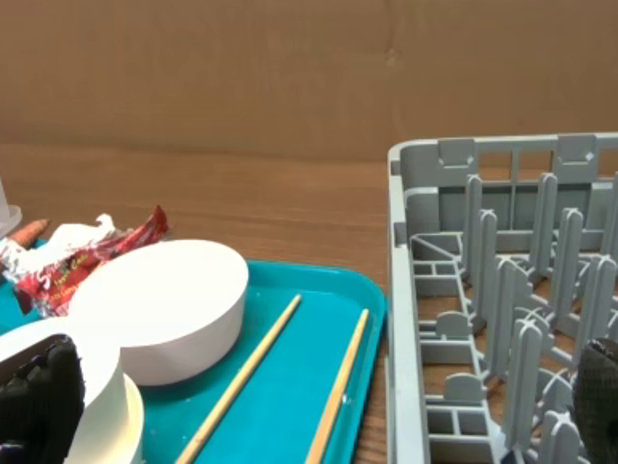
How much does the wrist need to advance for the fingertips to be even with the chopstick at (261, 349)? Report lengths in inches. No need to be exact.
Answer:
8 in.
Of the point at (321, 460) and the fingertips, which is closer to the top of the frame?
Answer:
The fingertips.
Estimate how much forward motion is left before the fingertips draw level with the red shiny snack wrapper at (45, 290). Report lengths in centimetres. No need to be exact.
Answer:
25 cm.
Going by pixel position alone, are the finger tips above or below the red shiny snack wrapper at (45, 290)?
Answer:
Below.
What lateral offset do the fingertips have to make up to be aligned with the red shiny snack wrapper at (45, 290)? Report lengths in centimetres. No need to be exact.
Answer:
22 cm left.
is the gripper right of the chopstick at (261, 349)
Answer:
Yes.
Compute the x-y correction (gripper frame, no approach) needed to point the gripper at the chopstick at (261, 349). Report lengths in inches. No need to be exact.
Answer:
2 in left; 7 in down.
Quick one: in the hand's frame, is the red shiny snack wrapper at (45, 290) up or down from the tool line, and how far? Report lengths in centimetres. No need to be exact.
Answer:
17 cm down.
